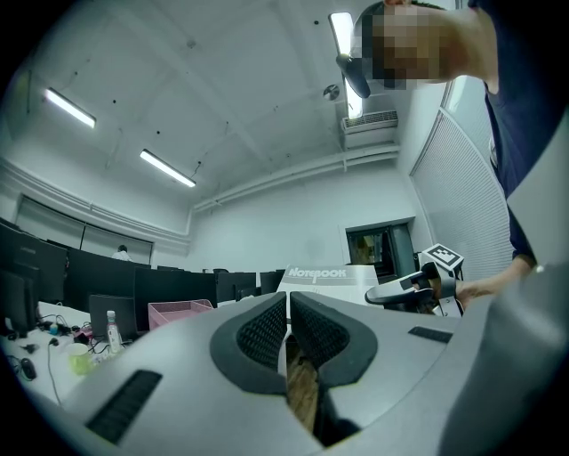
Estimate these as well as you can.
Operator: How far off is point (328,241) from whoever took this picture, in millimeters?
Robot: approximately 2014 mm
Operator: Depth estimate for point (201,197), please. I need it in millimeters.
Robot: approximately 3103 mm
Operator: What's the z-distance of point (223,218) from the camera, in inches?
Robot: approximately 119.7 in
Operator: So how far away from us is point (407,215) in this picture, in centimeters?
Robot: approximately 163.5 cm
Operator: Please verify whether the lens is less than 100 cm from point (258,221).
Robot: no
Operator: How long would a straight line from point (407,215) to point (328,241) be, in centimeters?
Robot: approximately 132.6 cm
